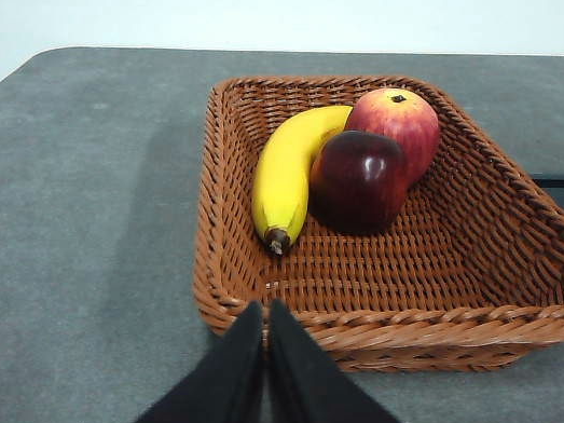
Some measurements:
[INFO] the wicker basket @ (236, 261) distance to camera: 25.1 cm
[INFO] camera range to the point at (479, 185): 32.3 cm
[INFO] the point at (528, 13) camera range: 71.0 cm
[INFO] the point at (245, 339) camera depth: 10.0 cm
[INFO] the point at (212, 335) distance from lens: 26.6 cm
[INFO] depth of the point at (391, 2): 69.1 cm
[INFO] depth at the point at (479, 353): 23.9 cm
